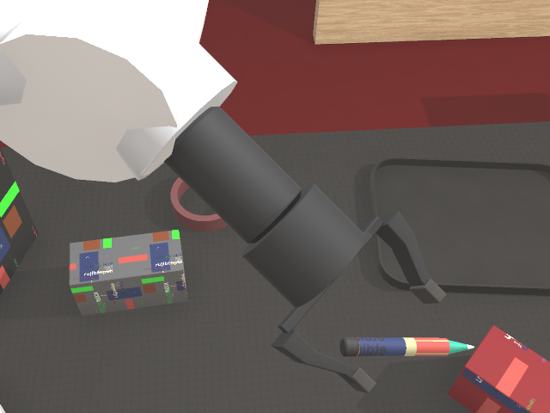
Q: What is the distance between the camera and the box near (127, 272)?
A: 0.758 m.
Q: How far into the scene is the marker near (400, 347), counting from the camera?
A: 0.402 m.
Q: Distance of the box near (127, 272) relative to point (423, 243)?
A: 0.390 m.
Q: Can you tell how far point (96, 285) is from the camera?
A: 0.756 m.
